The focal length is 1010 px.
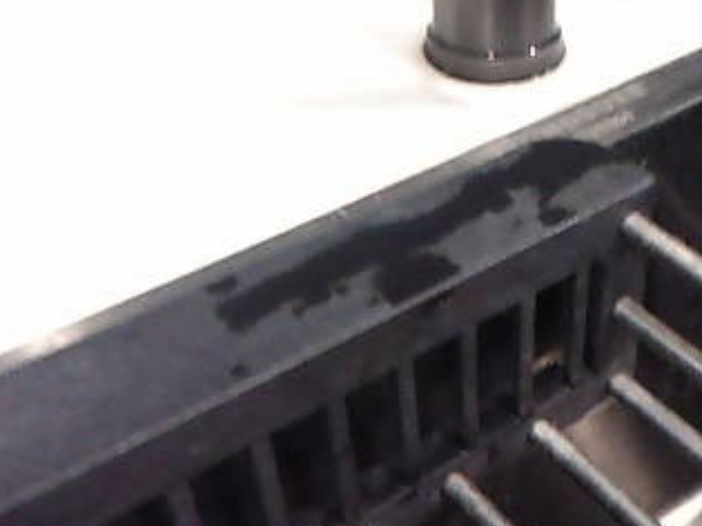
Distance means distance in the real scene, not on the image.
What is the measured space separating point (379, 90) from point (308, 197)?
0.06 meters

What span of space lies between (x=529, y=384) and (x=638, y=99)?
3.84 inches

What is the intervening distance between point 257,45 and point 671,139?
0.15 metres

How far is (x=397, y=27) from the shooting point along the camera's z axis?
36.7 cm

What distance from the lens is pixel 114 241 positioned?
0.938 feet

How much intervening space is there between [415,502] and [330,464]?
36mm

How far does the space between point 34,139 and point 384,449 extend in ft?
0.49

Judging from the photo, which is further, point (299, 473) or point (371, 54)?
point (371, 54)

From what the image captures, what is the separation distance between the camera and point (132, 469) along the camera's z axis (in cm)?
22.1

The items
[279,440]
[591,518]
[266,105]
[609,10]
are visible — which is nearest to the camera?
[279,440]

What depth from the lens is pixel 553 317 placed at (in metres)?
0.28

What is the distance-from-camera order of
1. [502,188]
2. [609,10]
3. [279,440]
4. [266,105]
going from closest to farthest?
[279,440]
[502,188]
[266,105]
[609,10]

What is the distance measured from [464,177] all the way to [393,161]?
3.0 cm

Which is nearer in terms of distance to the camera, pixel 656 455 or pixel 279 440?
pixel 279 440

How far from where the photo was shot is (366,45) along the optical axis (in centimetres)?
36.0

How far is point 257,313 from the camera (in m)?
0.24

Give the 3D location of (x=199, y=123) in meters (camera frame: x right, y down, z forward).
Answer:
(-0.047, -0.044, 0.331)

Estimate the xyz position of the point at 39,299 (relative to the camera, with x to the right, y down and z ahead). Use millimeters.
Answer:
(-77, 9, 269)

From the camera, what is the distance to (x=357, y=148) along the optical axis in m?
0.31

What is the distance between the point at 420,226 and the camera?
263mm

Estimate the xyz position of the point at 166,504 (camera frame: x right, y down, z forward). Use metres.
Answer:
(-0.040, 0.054, 0.235)

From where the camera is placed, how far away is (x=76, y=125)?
0.34 m
